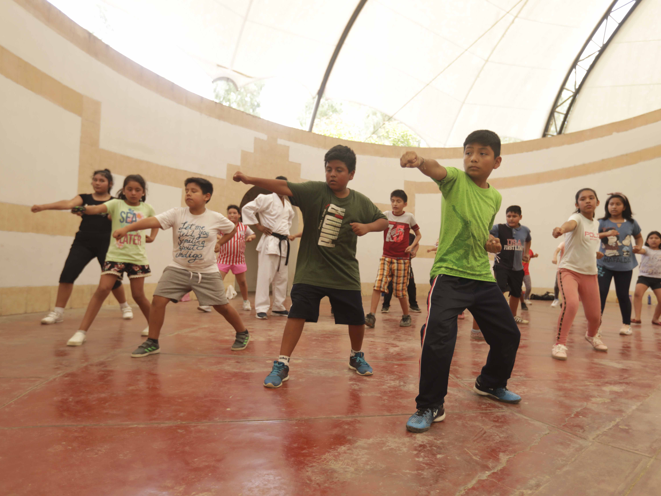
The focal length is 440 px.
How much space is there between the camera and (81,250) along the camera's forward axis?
4.85 metres

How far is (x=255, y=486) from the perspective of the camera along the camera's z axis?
1440 millimetres

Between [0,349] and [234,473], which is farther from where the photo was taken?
[0,349]

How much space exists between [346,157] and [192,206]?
148cm

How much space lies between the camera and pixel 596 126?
10689mm

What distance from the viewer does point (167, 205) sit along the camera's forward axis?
7.61m

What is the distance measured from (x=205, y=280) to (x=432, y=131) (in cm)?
1216

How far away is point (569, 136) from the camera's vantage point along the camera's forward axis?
35.1 ft

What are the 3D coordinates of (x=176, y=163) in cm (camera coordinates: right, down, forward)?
(-268, -148, 775)

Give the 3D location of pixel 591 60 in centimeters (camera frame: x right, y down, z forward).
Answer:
(881, -632, 1450)

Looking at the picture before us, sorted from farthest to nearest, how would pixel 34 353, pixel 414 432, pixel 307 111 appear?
pixel 307 111
pixel 34 353
pixel 414 432

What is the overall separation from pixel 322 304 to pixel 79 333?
16.4 ft

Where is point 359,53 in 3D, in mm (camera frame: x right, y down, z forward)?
(835, -5587, 12603)

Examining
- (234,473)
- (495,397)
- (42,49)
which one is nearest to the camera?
(234,473)

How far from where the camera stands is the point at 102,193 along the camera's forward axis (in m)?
4.74

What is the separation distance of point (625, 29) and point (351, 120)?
9627 mm

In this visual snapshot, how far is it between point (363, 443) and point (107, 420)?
115cm

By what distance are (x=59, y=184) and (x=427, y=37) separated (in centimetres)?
1087

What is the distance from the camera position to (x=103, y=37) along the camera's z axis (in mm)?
7896

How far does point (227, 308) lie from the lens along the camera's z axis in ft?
12.0

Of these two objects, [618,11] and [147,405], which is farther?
[618,11]

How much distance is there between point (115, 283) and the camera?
15.6 feet

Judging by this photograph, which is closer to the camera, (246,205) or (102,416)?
(102,416)
